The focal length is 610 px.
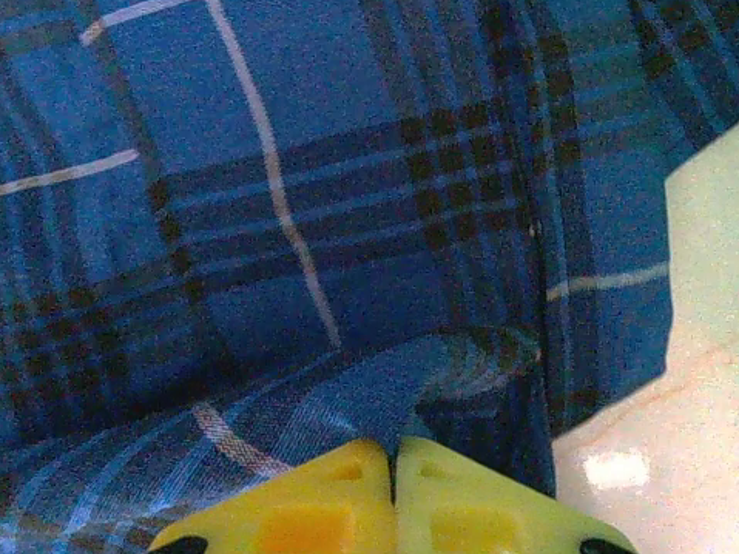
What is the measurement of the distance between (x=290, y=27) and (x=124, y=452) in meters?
0.122

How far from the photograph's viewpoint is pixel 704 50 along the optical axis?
16.2cm

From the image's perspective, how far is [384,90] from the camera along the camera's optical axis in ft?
0.550

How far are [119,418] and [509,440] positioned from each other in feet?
0.417

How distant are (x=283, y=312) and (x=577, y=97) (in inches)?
4.19

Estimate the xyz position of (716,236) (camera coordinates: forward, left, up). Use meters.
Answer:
(0.182, -0.107, 0.012)

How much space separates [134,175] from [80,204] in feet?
0.072

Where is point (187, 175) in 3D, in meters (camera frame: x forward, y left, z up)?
(0.182, 0.054, 0.031)

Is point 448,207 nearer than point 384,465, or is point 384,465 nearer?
point 384,465

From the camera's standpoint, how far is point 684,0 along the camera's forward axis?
0.520 ft

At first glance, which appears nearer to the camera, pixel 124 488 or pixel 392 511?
pixel 392 511

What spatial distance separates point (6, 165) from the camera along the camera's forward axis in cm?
19.3

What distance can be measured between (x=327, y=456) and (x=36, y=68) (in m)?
0.161

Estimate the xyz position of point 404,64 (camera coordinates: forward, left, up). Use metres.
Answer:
(0.165, -0.010, 0.059)

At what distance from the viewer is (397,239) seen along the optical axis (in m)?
0.179

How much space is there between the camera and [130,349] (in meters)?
0.200

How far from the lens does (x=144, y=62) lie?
0.174 metres

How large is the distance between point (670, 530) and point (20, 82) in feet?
0.849

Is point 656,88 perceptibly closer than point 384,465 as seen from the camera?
No

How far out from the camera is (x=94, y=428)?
0.204m

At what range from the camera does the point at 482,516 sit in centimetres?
7.2
